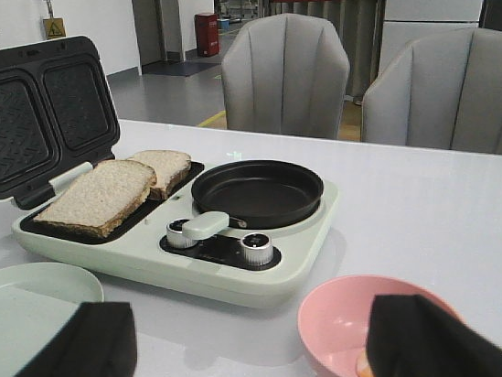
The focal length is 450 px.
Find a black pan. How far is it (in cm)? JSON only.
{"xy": [263, 195], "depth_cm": 58.2}
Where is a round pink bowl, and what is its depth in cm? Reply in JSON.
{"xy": [334, 312], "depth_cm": 40.7}
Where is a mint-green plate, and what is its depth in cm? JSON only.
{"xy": [11, 309], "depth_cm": 47.8}
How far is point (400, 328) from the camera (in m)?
0.090
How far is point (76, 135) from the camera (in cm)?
64.8
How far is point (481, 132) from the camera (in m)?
1.211
